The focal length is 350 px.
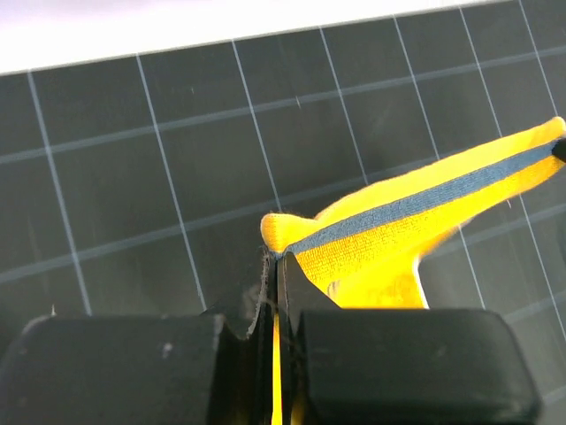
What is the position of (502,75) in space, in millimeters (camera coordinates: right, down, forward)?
(300, -190, 470)

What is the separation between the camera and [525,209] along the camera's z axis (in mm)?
453

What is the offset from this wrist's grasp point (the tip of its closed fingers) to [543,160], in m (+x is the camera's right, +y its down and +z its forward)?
(0.182, -0.055, 0.087)

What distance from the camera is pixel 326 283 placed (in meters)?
0.167

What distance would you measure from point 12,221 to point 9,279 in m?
0.053

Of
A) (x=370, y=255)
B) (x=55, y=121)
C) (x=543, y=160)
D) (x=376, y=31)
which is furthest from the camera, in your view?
(x=376, y=31)

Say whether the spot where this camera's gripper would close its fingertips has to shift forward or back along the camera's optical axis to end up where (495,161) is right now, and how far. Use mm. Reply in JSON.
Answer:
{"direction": "forward", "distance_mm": 75}

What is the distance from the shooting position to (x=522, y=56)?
48.2 centimetres

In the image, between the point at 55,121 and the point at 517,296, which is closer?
the point at 55,121

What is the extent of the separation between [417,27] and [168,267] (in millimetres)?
427

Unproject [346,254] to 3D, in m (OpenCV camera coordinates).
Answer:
(0.031, 0.020, 0.171)

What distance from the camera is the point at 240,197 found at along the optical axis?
373 millimetres

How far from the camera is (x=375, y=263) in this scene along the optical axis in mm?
183

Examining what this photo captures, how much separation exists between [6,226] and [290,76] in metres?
0.328

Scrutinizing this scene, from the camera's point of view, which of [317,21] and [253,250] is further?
[317,21]

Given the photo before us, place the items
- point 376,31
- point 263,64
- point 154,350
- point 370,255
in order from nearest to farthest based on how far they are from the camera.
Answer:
point 154,350
point 370,255
point 263,64
point 376,31

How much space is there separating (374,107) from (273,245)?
0.333m

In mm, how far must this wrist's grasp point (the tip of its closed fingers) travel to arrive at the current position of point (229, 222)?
225

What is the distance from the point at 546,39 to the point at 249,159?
0.472 m

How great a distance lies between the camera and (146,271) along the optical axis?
13.55 inches

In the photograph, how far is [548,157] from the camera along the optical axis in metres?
0.238

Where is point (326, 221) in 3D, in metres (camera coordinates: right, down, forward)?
(0.020, 0.003, 0.163)

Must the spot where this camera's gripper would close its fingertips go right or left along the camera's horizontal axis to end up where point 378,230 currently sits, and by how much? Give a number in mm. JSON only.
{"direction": "right", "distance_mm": 53}

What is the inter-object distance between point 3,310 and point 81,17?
29.3cm

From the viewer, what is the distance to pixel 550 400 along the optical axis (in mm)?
429

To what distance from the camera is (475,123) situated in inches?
17.76

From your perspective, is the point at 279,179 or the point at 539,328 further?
the point at 539,328
